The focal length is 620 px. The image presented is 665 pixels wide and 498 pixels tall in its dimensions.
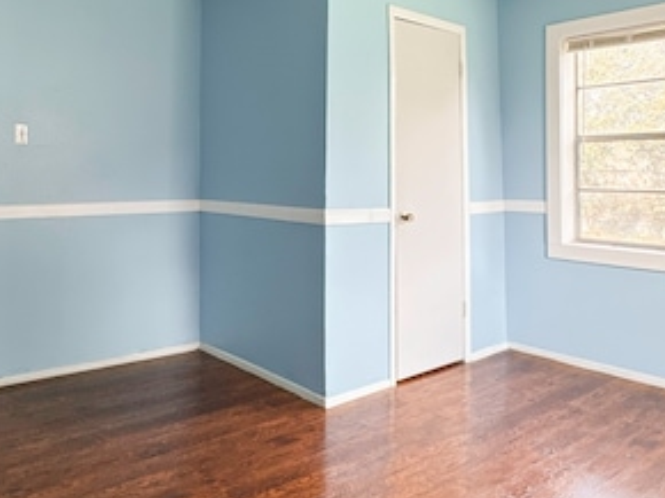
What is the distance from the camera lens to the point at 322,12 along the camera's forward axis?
3.07 metres

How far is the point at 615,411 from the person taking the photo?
128 inches

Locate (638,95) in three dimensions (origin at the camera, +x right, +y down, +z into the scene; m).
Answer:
(1.75, -0.91, 3.62)

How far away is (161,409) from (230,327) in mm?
839

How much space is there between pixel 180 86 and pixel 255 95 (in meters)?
0.67

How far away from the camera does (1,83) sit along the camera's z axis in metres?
3.20

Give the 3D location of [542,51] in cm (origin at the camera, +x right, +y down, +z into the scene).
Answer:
(132, -127, 391)

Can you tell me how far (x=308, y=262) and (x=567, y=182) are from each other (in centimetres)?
179

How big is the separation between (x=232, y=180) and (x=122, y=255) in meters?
0.82

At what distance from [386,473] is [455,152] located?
80.0 inches

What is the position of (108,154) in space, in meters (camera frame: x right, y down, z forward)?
(-1.37, -0.59, 3.65)

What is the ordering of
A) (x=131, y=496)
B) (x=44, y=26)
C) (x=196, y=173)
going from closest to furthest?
(x=131, y=496), (x=44, y=26), (x=196, y=173)

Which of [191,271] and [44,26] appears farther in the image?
[191,271]

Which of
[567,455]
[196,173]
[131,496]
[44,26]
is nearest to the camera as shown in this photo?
[131,496]

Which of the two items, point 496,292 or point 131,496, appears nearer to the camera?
point 131,496

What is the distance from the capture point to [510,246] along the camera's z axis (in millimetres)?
4258

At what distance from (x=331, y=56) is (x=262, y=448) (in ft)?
6.16

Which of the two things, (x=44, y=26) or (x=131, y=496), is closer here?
(x=131, y=496)

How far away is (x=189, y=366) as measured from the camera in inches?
150

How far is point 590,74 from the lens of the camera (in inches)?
150

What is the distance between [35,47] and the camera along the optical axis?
3301 millimetres

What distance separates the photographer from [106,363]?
375cm

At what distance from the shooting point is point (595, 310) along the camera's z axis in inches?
152
